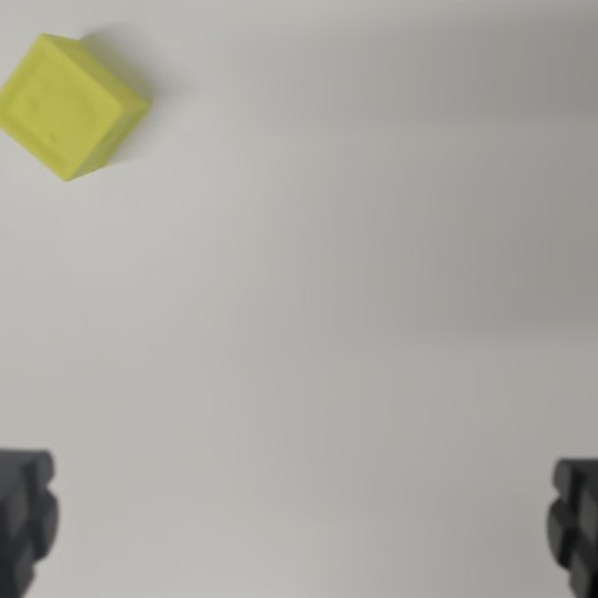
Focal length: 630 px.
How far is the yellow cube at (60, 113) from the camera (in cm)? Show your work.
Real size ≈ 6.2 cm
Opposite edges: (30, 150), (101, 64)
Size in the image = √((101 - 30)² + (150 - 64)²) = 112 px
Depth = focal length · real size / size in the image = 630 · 6.2 / 112 = 34.9 cm
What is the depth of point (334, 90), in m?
0.372
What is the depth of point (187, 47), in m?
0.369
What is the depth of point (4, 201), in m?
0.404
